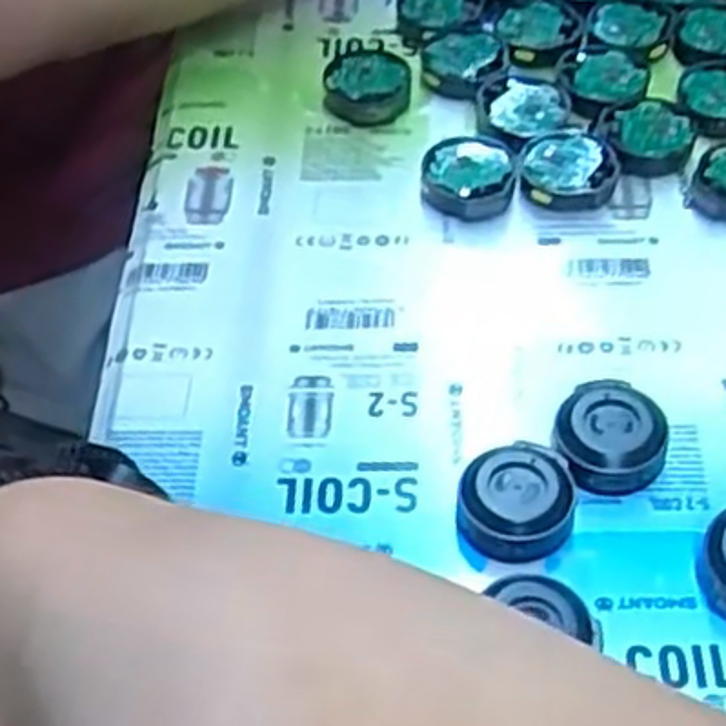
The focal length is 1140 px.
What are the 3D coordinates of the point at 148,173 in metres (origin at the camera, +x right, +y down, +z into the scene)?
(-0.072, -0.063, 0.388)

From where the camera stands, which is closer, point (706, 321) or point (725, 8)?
point (706, 321)

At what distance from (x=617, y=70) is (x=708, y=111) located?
36 mm

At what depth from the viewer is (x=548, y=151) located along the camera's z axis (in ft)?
1.210

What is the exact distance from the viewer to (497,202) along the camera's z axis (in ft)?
1.177

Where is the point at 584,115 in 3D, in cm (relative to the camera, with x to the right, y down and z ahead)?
(7.4, -8.3, 38.2)

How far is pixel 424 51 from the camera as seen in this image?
40.5cm

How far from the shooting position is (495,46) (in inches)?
15.89

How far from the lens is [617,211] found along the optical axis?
362 millimetres

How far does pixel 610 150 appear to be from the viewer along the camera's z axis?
36.5 cm

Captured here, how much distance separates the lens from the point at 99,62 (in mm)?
558

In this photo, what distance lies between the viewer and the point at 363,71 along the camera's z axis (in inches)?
15.55

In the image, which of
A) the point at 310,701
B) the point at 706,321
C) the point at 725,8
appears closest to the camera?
the point at 310,701

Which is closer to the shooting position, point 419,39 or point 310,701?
point 310,701

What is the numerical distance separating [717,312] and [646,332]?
0.88 inches

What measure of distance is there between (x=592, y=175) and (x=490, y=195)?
33mm

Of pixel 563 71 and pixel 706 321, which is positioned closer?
pixel 706 321

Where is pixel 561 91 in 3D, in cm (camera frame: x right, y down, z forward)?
(6.7, -9.1, 38.7)

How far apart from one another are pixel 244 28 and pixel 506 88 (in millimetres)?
104

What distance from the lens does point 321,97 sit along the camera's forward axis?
0.402m

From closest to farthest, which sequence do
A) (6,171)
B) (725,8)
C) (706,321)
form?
1. (706,321)
2. (725,8)
3. (6,171)

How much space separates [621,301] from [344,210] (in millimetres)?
93

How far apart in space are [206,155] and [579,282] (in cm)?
13.6
